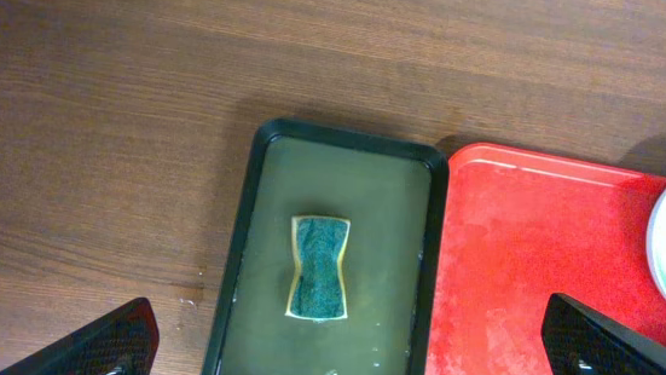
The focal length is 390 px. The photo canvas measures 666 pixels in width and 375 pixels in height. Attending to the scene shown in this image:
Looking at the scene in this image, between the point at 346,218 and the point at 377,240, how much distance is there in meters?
0.038

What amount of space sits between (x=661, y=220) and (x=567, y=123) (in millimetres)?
136

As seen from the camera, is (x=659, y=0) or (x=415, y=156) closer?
(x=415, y=156)

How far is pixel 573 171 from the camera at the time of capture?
40.5cm

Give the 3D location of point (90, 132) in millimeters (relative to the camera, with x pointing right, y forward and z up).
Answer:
(-246, 408, 56)

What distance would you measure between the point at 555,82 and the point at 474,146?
14.1 cm

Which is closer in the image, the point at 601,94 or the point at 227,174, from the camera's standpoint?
the point at 227,174

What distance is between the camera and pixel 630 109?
434mm

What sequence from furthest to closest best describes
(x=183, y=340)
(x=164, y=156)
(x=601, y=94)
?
(x=601, y=94) → (x=164, y=156) → (x=183, y=340)

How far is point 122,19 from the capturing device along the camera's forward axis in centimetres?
43.2

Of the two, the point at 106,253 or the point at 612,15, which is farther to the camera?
the point at 612,15

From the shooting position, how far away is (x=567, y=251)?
39.7cm

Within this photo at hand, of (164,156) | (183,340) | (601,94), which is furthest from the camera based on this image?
(601,94)

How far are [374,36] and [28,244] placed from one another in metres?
0.407

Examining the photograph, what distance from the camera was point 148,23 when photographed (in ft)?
1.418

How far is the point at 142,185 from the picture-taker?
39.9cm

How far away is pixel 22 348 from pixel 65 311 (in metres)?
0.045

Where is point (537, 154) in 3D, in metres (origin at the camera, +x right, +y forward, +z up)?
(0.215, 0.401, 0.035)

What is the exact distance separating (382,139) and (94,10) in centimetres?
34.5

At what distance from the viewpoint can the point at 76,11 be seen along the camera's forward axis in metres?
0.432

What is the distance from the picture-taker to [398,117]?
42.1 cm

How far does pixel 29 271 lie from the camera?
0.381 meters

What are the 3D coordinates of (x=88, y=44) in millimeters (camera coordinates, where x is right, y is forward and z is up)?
(-260, 426, 153)
